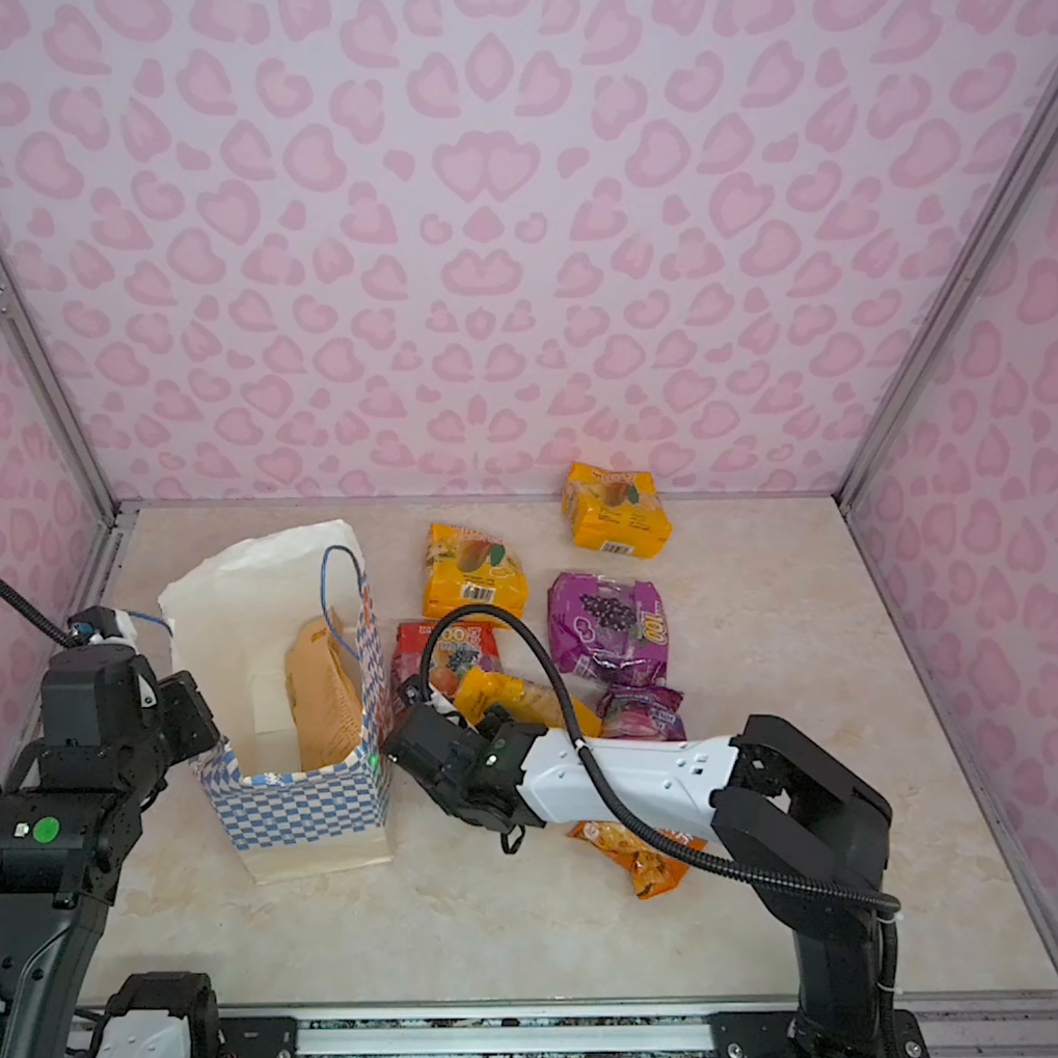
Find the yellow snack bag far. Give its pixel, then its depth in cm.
(606, 509), 110.7 cm
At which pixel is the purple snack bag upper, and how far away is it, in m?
(608, 630), 0.999 m
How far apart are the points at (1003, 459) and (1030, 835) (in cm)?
45.3
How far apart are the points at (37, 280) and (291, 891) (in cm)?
79.8
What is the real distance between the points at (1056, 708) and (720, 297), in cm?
62.6
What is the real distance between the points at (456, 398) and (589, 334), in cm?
20.4
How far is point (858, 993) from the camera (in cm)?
57.9
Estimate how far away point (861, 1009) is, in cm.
59.4
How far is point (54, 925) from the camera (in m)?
0.444
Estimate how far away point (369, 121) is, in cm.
84.9
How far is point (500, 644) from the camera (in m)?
1.061
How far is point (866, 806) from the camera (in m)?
0.516
